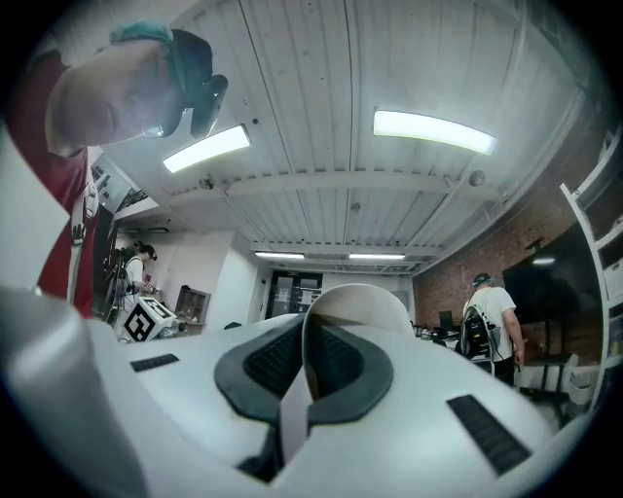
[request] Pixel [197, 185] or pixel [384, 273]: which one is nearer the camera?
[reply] pixel [197, 185]
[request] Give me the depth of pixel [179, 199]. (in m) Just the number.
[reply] 2.09
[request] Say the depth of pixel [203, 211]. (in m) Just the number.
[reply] 2.68
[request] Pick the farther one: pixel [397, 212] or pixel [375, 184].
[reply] pixel [397, 212]
